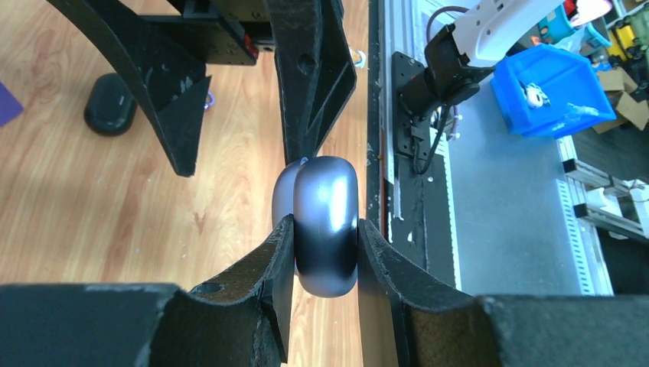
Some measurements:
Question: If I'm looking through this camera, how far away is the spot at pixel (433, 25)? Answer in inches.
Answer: 27

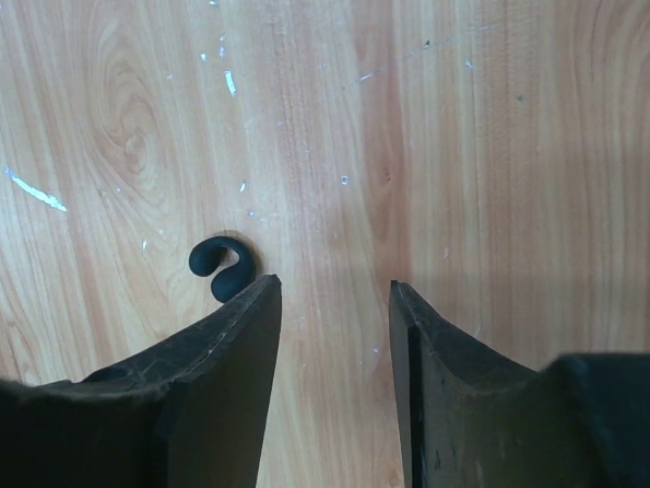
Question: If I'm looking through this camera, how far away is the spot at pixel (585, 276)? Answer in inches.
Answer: 6

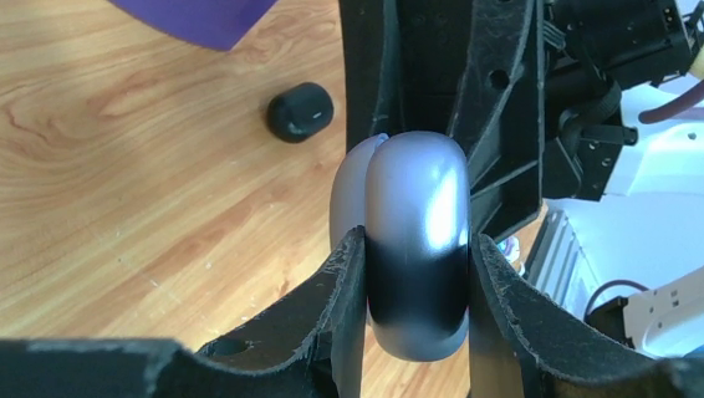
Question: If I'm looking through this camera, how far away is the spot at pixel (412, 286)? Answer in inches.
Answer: 5

